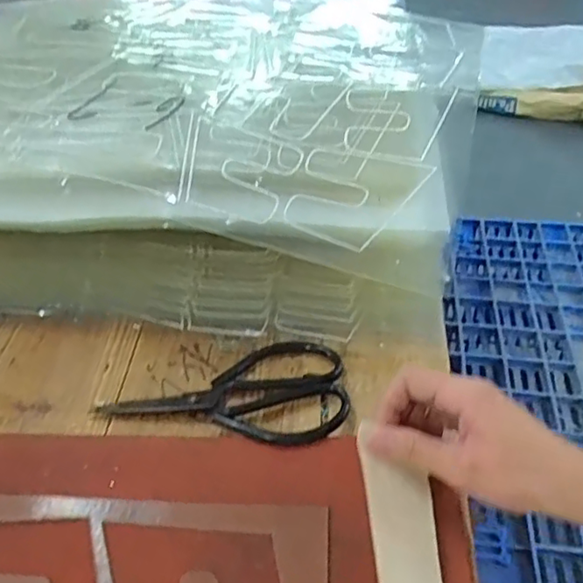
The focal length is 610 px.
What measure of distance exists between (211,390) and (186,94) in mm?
263

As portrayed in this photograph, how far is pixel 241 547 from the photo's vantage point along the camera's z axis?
0.374 meters

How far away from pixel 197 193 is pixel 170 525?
0.236 meters

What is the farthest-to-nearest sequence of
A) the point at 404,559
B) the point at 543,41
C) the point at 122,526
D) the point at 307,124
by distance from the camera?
the point at 543,41, the point at 307,124, the point at 122,526, the point at 404,559

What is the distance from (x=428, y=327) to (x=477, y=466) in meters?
0.182

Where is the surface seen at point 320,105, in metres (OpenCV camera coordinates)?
(0.026, -0.164, 0.535)

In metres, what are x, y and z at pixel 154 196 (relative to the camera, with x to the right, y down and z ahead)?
(-0.104, -0.072, 0.461)

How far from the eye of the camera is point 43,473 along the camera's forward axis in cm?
40.7

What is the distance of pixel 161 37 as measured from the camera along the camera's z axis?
25.23 inches

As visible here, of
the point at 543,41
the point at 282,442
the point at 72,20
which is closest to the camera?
the point at 282,442

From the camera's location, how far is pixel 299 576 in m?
0.361

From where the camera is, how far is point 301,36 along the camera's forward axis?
60.8 cm

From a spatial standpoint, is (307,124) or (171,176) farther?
(307,124)

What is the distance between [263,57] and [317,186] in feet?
0.639

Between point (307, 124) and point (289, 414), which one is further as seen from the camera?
point (307, 124)

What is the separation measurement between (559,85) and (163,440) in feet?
6.266

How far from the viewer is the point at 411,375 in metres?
0.388

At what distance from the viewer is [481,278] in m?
0.950

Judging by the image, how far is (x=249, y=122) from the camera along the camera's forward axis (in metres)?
0.516

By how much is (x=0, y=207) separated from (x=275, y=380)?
10.14 inches

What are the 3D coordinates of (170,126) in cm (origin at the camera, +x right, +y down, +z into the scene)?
(-10.2, -13.9, 51.0)

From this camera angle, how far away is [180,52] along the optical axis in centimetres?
60.7

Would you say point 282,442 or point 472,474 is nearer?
point 472,474
